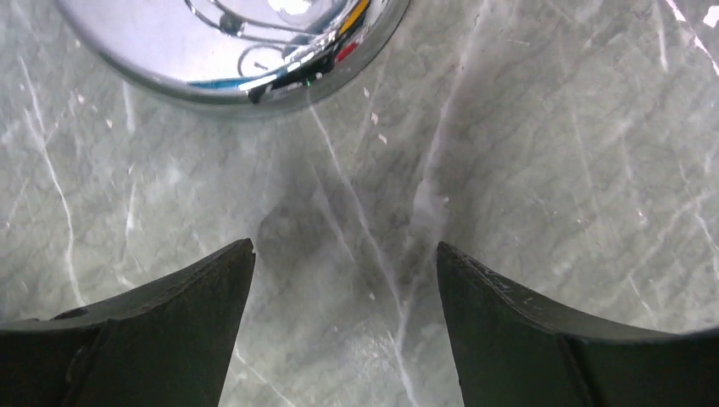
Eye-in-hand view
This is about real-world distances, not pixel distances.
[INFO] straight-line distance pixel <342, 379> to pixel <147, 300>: 110 millimetres
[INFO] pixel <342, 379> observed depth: 167 millimetres
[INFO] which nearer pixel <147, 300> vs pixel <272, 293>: pixel <147, 300>
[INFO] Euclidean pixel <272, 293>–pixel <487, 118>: 118 millimetres
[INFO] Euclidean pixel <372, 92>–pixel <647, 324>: 148 millimetres
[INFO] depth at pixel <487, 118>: 143 millimetres
